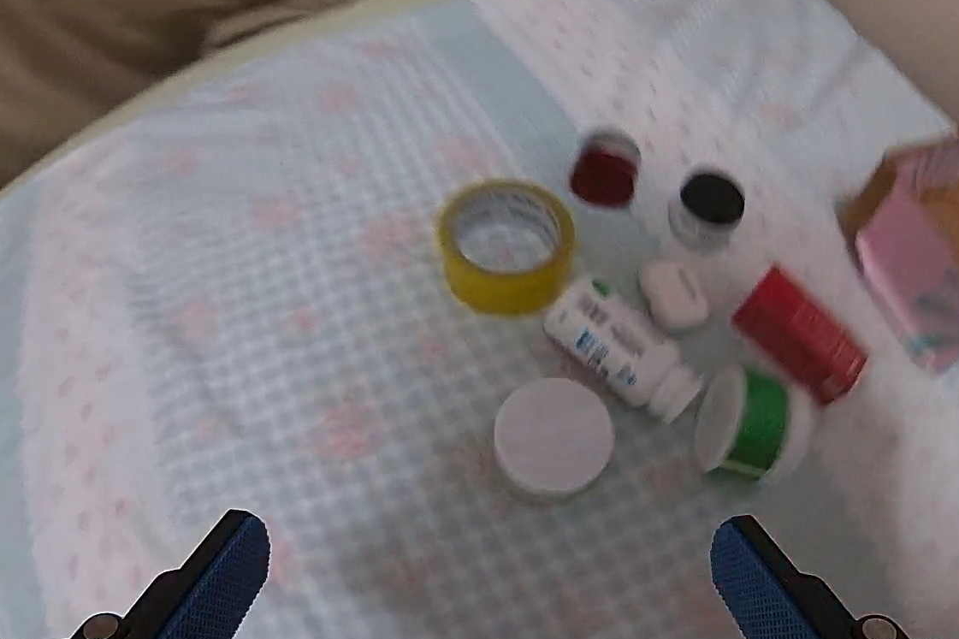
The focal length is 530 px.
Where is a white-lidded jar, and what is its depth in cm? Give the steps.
Location: (554, 440)
Endpoints: (493, 438), (615, 438)
Span in the image = 615 − 493 = 122 px
Physical span ≈ 7.2 cm
Depth = focal length × physical span ÷ span in the image = 530 × 7.2 ÷ 122 = 31.3 cm
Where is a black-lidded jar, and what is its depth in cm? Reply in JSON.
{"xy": [711, 209], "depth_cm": 36.1}
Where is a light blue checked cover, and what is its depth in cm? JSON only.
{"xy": [236, 375], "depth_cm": 34.7}
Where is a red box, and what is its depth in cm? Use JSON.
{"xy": [801, 337], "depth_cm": 32.1}
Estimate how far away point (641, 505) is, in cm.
30.8
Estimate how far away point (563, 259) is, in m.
0.349
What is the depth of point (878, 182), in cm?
33.7
